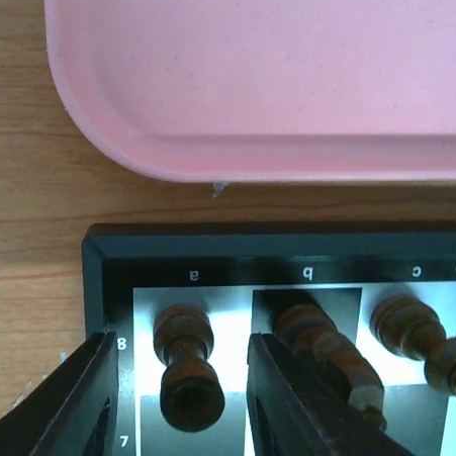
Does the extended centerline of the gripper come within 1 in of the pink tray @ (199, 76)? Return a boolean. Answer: False
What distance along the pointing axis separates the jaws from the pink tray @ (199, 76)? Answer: 1.8 in in the pointing direction.
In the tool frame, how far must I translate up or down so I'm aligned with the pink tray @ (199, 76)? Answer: Move 2.4 in up.
